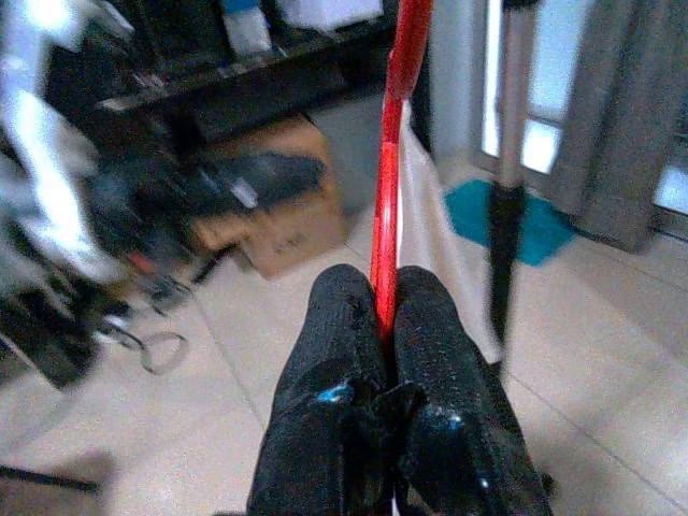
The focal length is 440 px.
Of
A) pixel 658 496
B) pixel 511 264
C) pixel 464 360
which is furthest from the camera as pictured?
pixel 658 496

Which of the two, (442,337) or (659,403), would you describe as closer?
(442,337)

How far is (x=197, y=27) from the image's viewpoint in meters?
1.004

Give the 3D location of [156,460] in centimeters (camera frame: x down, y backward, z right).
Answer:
(48.6, -98.9, -42.7)

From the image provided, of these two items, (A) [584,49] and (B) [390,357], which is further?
(A) [584,49]

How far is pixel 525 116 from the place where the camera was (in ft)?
1.009

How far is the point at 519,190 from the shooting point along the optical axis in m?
0.344

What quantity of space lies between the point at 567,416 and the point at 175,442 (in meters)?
0.893

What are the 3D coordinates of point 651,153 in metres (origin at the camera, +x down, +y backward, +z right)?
(-0.236, -1.019, 0.749)

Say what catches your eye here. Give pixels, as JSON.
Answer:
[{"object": "red wire", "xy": [389, 161]}]

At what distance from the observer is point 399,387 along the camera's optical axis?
0.062m

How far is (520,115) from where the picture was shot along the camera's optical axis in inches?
12.03

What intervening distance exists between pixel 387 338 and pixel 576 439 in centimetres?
101.5

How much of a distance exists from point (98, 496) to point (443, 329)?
1.166 meters

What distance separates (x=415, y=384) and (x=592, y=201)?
4.360 feet

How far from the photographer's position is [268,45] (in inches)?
45.79

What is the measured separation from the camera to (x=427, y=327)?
2.76 inches

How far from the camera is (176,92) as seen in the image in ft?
3.291
